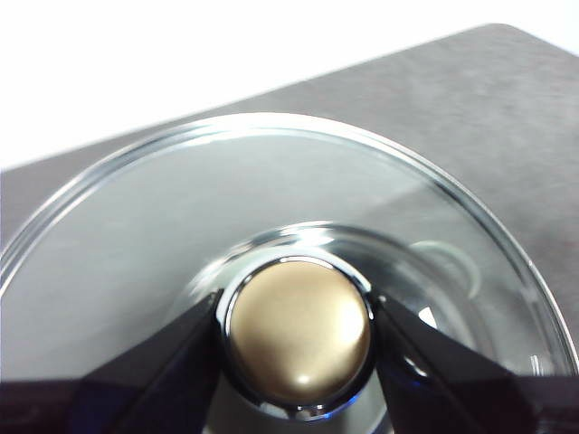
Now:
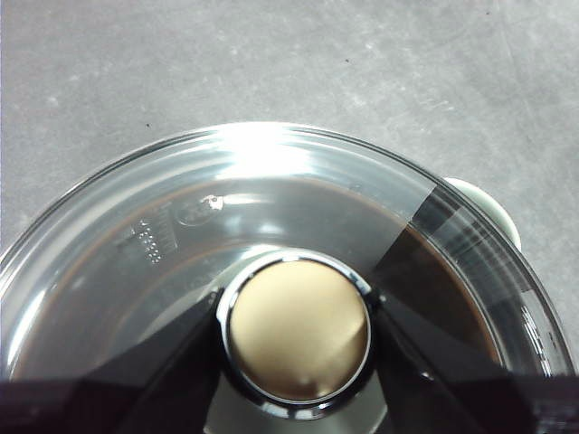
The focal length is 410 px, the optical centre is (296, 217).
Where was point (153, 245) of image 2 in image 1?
hidden
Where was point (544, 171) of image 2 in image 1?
[534, 242]
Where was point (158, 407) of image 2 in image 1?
on the gripper
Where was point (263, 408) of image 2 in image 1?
moved
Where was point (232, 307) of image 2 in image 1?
moved
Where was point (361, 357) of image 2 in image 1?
moved
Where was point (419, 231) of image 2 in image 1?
[409, 271]
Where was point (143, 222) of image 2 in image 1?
hidden
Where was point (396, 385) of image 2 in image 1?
on the gripper
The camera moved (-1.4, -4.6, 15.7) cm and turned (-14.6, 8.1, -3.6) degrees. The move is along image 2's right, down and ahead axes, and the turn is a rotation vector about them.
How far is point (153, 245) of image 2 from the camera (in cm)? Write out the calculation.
Same point in image 1: hidden, so can't triangulate
Depth ≈ 19.2 cm
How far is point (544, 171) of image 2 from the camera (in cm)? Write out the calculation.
Same point in image 1: (534, 242)
Lens distortion: small
With the camera's turn undone = (534, 242) rotated by (14.6, -8.1, 3.6) degrees = (465, 151)
Disparity in x = 465 − 544 = -79 px
Pixels from centre = 465 − 296 = 169 px
Depth = (focal length × move right − pixels from centre × move ahead) / disparity = (410 × (-1.4) − 169 × 15.7) / (-79) = (-574 − 2653.3) / (-79) = -3227.3 / (-79) = 40.9 cm
